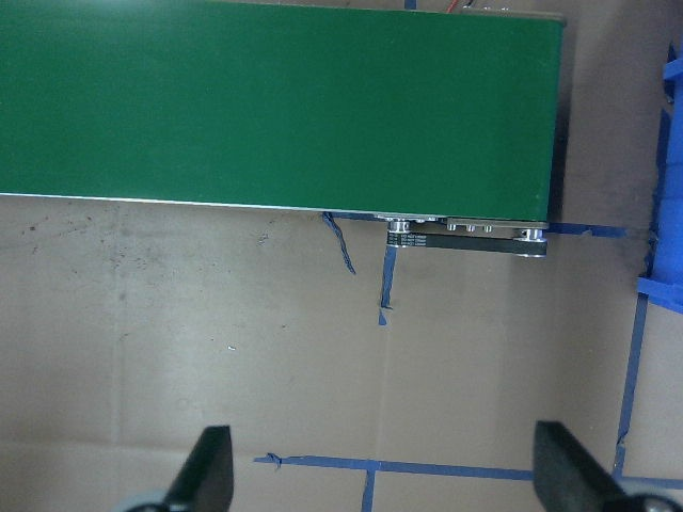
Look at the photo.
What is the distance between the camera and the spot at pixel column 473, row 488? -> 48 cm
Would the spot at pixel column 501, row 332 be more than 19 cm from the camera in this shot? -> Yes
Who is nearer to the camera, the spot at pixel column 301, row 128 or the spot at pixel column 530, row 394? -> The spot at pixel column 301, row 128
